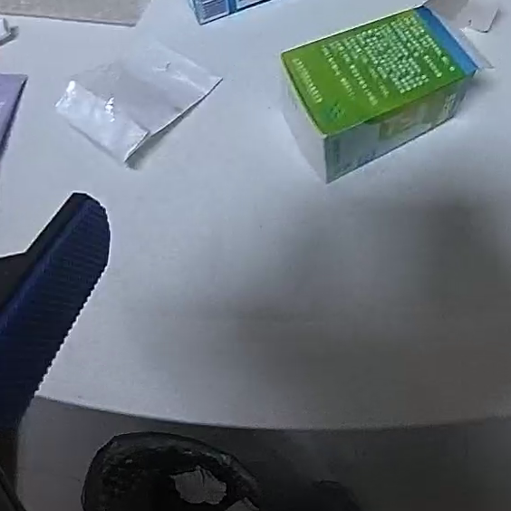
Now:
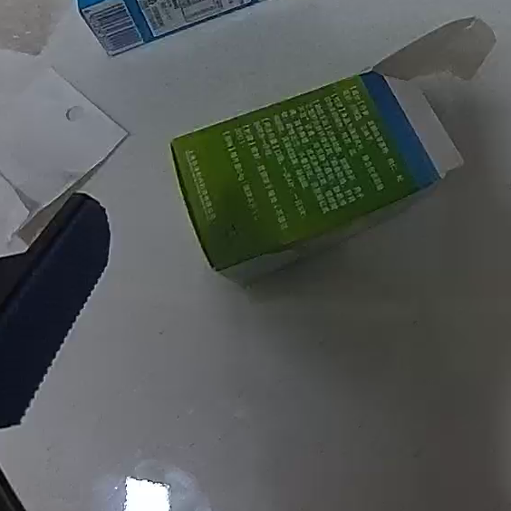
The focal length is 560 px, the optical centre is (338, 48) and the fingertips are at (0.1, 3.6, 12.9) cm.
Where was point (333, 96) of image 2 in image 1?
[397, 21]
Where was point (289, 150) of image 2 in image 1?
[371, 55]
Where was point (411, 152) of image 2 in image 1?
[457, 53]
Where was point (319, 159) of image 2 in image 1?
[393, 59]
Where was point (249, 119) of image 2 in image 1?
[338, 37]
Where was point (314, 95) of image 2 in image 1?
[383, 21]
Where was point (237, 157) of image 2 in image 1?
[333, 61]
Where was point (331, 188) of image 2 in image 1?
[404, 77]
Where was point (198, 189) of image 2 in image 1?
[306, 83]
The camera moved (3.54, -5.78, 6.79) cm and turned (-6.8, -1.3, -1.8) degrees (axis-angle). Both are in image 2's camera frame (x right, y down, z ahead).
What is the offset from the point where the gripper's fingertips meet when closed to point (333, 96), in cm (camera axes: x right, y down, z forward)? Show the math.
Match in image 1: (397, 21)
Lens distortion: small
Without the rotation = (397, 21) rotated by (6.8, 1.3, 1.8) degrees = (413, -44)
Shift in y = -44 - 96 = -140 px
Pixels from centre = -44 - 48 = -92 px
Depth = (focal length · move down - pixels from centre · move ahead) / shift = (560 · (-5.78) - (-92) · 6.79) / (-140) = (-3236.8 - (-624.68)) / (-140) = -2612.12 / (-140) = 18.7 cm
Right of the camera = (x - centre x) · depth / focal length = (333 - 338) · 18.7 / 560 = -0.2 cm
Down from the camera = (y - centre y) · depth / focal length = (96 - 48) · 18.7 / 560 = 1.6 cm
Offset = (right, down, depth) - fingertips = (-0.2, 1.6, 18.7) - (0.1, 3.6, 12.9) = (-0.3, -2.0, 5.8) cm
Between the fingers? no
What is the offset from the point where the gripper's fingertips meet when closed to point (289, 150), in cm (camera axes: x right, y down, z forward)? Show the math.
Match in image 1: (371, 55)
Lens distortion: small
Without the rotation = (371, 55) rotated by (6.8, 1.3, 1.8) degrees = (385, -10)
Shift in y = -10 - 150 = -160 px
Pixels from centre = -10 - 48 = -58 px
Depth = (focal length · move down - pixels from centre · move ahead) / shift = (560 · (-5.78) - (-58) · 6.79) / (-160) = (-3236.8 - (-393.82)) / (-160) = -2842.98 / (-160) = 17.8 cm
Right of the camera = (x - centre x) · depth / focal length = (289 - 338) · 17.8 / 560 = -1.6 cm
Down from the camera = (y - centre y) · depth / focal length = (150 - 48) · 17.8 / 560 = 3.2 cm
Offset = (right, down, depth) - fingertips = (-1.6, 3.2, 17.8) - (0.1, 3.6, 12.9) = (-1.7, -0.4, 4.9) cm
Between the fingers? no
